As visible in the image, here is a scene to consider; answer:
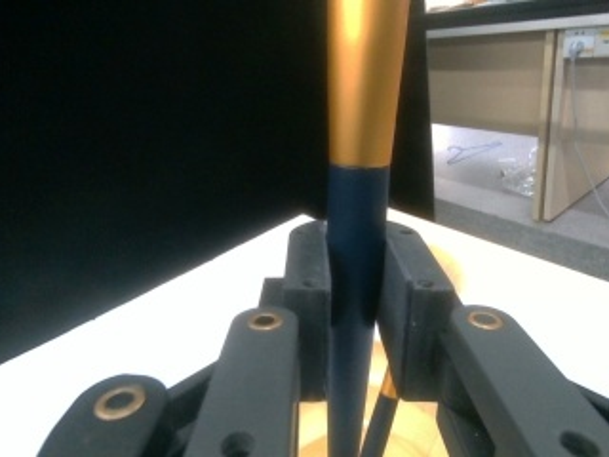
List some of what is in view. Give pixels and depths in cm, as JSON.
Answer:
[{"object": "gold ferrule", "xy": [366, 80], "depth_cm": 7.7}, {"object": "navy handle", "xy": [356, 286], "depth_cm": 9.4}]

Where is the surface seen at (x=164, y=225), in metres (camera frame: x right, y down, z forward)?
(-0.146, -0.003, 0.434)

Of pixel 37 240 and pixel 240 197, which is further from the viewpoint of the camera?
pixel 240 197

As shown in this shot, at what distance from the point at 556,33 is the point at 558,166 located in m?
0.440

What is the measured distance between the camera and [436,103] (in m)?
1.609

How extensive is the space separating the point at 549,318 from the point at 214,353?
25.3 centimetres

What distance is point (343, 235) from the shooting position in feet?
0.298

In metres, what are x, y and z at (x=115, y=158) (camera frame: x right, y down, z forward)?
(-0.178, -0.065, 0.391)

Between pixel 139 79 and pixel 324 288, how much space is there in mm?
378

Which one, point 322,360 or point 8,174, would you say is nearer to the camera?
point 322,360

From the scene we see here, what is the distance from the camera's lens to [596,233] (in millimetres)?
1413

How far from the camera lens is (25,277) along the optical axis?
374 millimetres

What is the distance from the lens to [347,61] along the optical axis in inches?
3.01

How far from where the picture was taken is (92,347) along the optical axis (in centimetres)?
34.7

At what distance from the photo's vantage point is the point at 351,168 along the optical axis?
0.277 feet

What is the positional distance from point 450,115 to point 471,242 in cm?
132.4

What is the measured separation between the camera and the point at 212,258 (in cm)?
47.5

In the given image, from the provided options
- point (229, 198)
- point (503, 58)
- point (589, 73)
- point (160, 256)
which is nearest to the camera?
point (160, 256)
